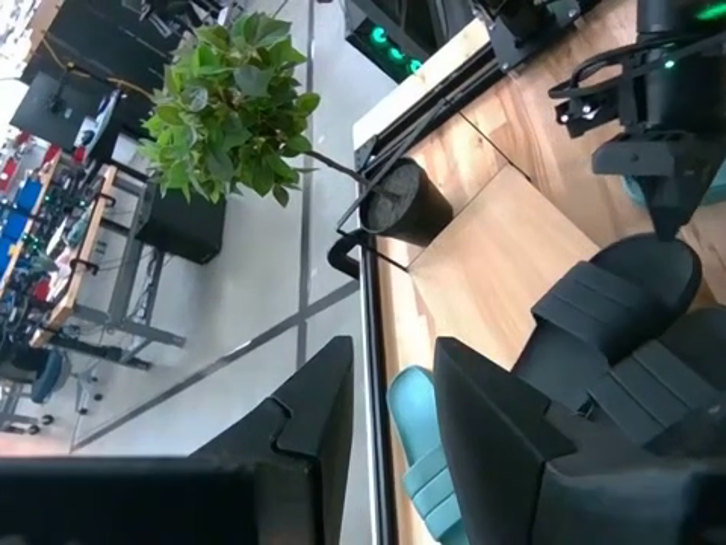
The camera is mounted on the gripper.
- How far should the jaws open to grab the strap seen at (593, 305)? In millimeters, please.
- Probably around 63 mm.
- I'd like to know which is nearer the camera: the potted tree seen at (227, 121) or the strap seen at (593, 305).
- The strap, by the look of it.
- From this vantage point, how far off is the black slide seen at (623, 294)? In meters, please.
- Depth: 0.400 m.
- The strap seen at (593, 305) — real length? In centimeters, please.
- Roughly 9.1 cm.
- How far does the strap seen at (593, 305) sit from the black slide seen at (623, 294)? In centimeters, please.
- About 2.5 cm, straight-line.
